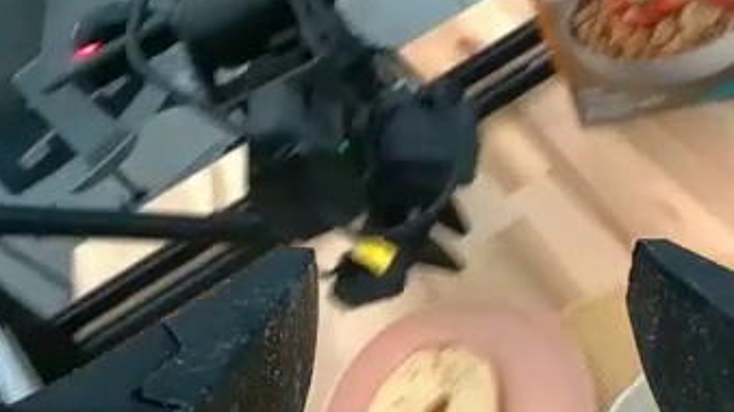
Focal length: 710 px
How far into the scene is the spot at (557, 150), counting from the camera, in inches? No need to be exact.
~24 inches
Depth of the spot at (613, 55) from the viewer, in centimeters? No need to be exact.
~55 centimeters
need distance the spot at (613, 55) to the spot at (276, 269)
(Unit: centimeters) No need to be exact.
~52 centimeters
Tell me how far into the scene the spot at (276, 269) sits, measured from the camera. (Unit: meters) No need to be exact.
~0.09 meters
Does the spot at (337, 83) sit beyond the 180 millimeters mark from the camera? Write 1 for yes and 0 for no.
1
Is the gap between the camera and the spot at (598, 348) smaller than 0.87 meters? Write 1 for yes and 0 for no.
1
